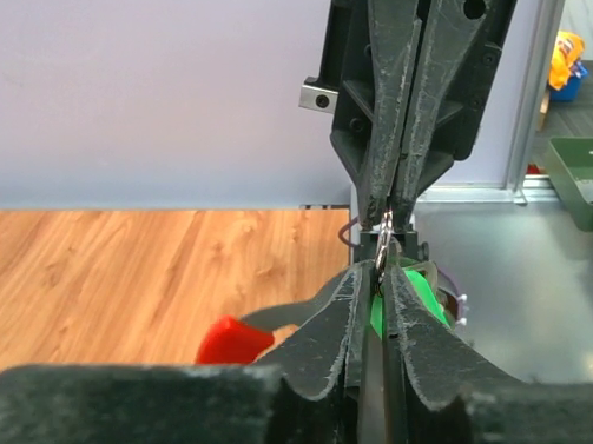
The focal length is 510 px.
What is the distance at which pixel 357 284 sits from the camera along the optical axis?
0.128 metres

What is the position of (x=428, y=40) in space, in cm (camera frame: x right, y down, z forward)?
(4.3, -5.9, 16.1)

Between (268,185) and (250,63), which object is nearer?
(250,63)

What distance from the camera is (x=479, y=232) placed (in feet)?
2.608

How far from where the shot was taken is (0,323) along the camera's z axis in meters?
0.728

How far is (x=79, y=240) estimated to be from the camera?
2.810 feet

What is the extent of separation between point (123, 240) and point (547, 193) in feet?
2.380

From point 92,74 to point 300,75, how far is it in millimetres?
321

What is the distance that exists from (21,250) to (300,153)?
1.486ft

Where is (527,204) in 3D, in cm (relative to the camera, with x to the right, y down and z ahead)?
(40.6, -3.1, 84.7)

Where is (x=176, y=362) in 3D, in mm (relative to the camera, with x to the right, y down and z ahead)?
(-142, 170, 650)

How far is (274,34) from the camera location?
0.777m

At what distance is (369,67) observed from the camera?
0.642 feet

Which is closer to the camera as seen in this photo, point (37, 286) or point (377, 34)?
point (377, 34)

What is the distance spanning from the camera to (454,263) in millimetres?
745

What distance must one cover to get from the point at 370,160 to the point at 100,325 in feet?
2.086

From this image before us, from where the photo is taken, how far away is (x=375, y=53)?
6.40 inches

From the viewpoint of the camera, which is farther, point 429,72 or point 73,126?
point 73,126

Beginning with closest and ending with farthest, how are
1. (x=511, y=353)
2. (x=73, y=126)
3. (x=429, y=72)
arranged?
(x=429, y=72) < (x=511, y=353) < (x=73, y=126)

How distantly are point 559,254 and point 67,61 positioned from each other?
813mm

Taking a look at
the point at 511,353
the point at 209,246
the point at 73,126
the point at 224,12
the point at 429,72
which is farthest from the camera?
the point at 73,126

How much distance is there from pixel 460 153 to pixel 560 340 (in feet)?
1.681

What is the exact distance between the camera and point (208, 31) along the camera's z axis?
78.5cm
